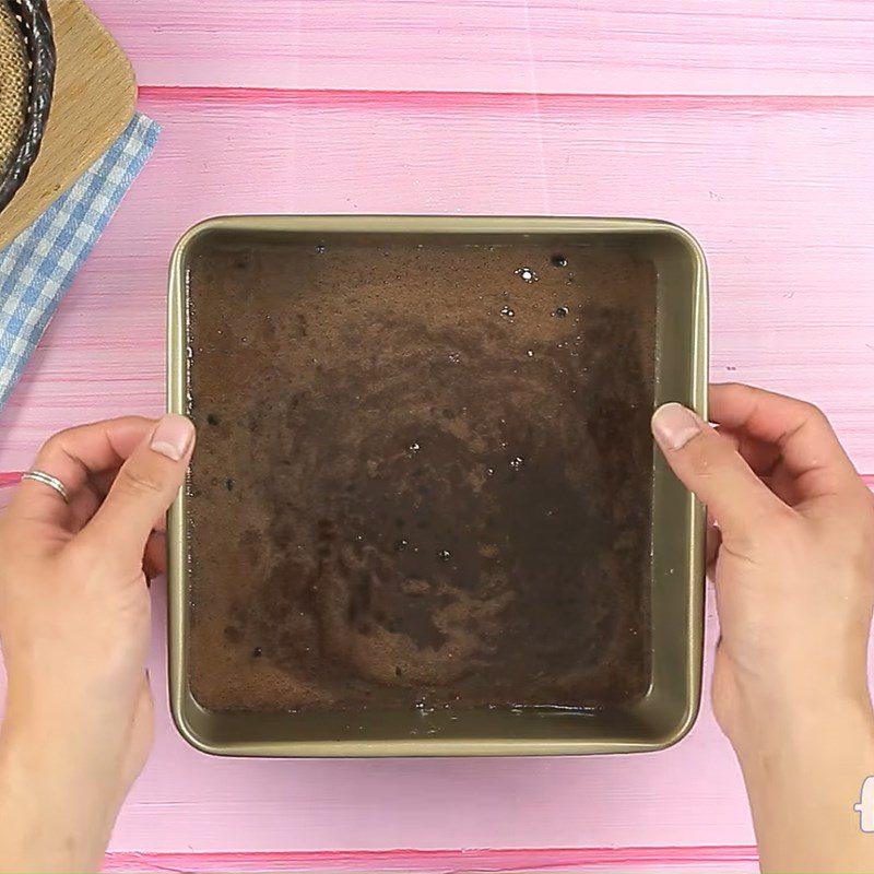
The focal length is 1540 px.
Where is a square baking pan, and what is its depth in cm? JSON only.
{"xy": [662, 500], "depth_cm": 64.7}
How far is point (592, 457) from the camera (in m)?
0.650
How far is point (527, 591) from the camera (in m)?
0.656
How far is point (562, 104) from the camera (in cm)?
70.4
